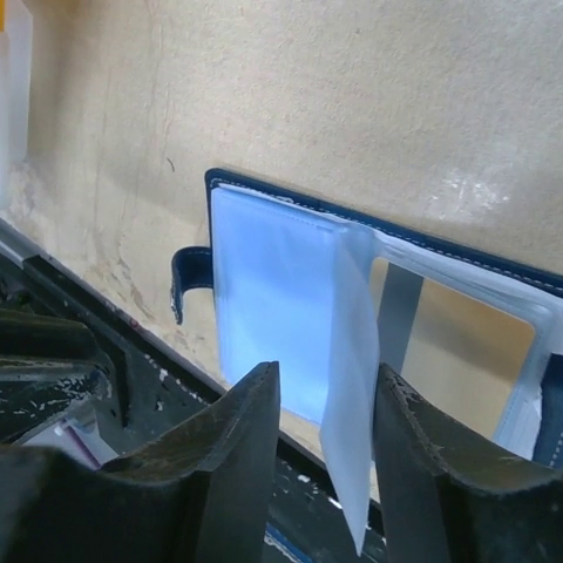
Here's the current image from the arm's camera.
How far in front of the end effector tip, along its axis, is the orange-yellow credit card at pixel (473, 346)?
1.1 cm
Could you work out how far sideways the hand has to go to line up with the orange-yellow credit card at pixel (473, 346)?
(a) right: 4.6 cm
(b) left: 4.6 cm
a
